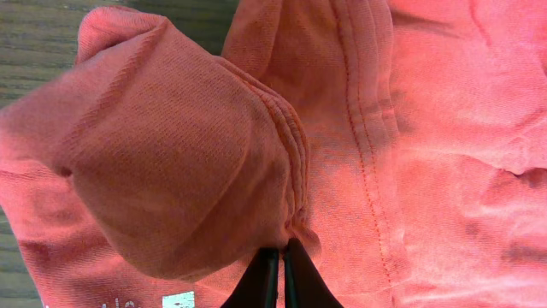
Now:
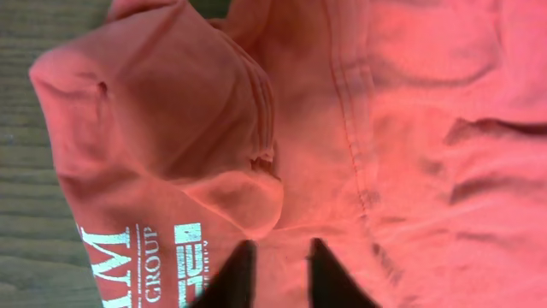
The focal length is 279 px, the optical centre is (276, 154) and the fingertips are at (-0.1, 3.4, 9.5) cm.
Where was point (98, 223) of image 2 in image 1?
[68, 300]
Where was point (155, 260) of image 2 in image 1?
out of view
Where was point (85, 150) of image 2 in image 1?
[52, 219]
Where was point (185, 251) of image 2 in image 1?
out of view
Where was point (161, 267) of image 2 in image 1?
out of view
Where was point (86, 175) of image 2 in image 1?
[56, 239]
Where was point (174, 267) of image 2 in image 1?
out of view
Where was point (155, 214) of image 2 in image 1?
[139, 284]
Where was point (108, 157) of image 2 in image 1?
[83, 218]
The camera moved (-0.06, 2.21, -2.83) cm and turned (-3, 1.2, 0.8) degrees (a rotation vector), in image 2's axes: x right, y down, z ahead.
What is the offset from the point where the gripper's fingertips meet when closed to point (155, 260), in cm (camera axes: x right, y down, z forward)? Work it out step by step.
In image 1: out of view, so can't triangulate
Depth by eye ≈ 14.5 cm
Right of the camera = (x - centre x) · depth / focal length = (155 - 276) · 14.5 / 279 = -6.3 cm
Down from the camera = (y - centre y) · depth / focal length = (260 - 154) · 14.5 / 279 = 5.5 cm
Offset = (right, down, depth) - fingertips = (-6.3, 5.5, 14.5) - (-0.1, 3.4, 9.5) = (-6.2, 2.1, 5.0) cm
Would the fingertips close on that exact spot? no
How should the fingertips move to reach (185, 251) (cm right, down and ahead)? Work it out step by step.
In image 1: out of view, so can't triangulate
Depth by eye ≈ 15.1 cm
Right of the camera = (x - centre x) · depth / focal length = (185 - 276) · 15.1 / 279 = -4.9 cm
Down from the camera = (y - centre y) · depth / focal length = (251 - 154) · 15.1 / 279 = 5.2 cm
Offset = (right, down, depth) - fingertips = (-4.9, 5.2, 15.1) - (-0.1, 3.4, 9.5) = (-4.8, 1.8, 5.6) cm
Would the fingertips close on that exact spot? no
